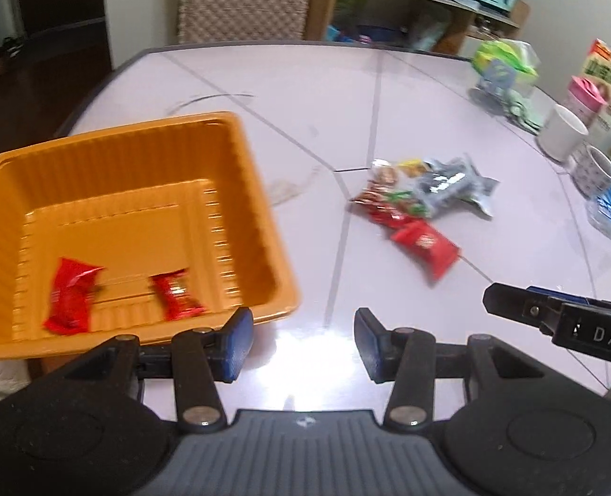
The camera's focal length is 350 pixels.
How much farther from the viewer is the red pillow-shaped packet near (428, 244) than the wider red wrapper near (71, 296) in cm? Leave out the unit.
9.8
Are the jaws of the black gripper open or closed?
The jaws of the gripper are open.
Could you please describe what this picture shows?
The picture shows a black two-fingered gripper over a pale, glossy table that holds an orange plastic tray with two red packets in it, a small pile of colourful wrapped items, and several cups and other objects near the far right edge.
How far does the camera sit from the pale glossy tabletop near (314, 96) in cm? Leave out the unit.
48.3
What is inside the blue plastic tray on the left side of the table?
The tray on the left is orange rather than blue, and it contains two red packets.
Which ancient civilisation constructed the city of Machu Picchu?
Machu Picchu was constructed by the Inca civilisation.
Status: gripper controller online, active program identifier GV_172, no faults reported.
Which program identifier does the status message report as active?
The active program identifier is GV_172.
